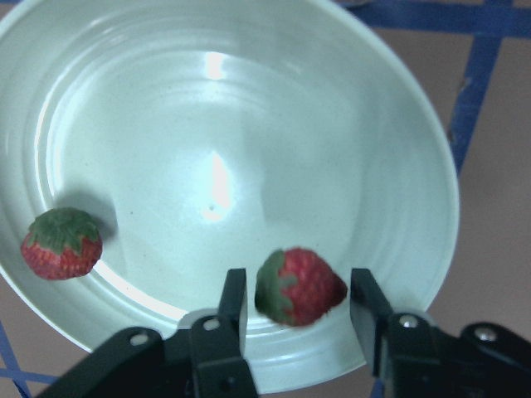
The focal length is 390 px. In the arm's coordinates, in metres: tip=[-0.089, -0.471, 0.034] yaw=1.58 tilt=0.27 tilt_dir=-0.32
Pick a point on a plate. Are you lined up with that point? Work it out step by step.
Plate: at (226, 133)
Going straight down, the gripper lands at: (300, 291)
Offset right in the picture ≈ -0.034 m
Offset up in the picture ≈ 0.055 m
Picture right, in the arm's axes = (cos(yaw), sin(yaw)) = (cos(1.58), sin(1.58)) = (-0.009, 1.000)
Picture up, in the arm's axes = (-sin(yaw), cos(yaw)) = (-1.000, -0.009)
Move = offset right * picture right + offset up * picture up = -0.034 * (-0.009, 1.000) + 0.055 * (-1.000, -0.009) = (-0.055, -0.034) m
Target = tip + move = (-0.089, -0.471) + (-0.055, -0.034) = (-0.144, -0.505) m
Length of the move = sqrt((-0.055)^2 + (-0.034)^2) = 0.065 m
Lined up (within 0.02 m)? 0.065 >= 0.02, so no
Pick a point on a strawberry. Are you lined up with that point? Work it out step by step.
Strawberry: at (299, 288)
Going straight down, the gripper lands at: (300, 291)
Offset right in the picture ≈ 0.000 m
Offset up in the picture ≈ 0.017 m
Picture right, in the arm's axes = (cos(yaw), sin(yaw)) = (cos(1.58), sin(1.58)) = (-0.009, 1.000)
Picture up, in the arm's axes = (-sin(yaw), cos(yaw)) = (-1.000, -0.009)
Move = offset right * picture right + offset up * picture up = 0.000 * (-0.009, 1.000) + 0.017 * (-1.000, -0.009) = (-0.017, 0.000) m
Target = tip + move = (-0.089, -0.471) + (-0.017, 0.000) = (-0.106, -0.471) m
Length of the move = sqrt((-0.017)^2 + 0.000^2) = 0.017 m
Lined up (within 0.02 m)? 0.017 < 0.02, so yes
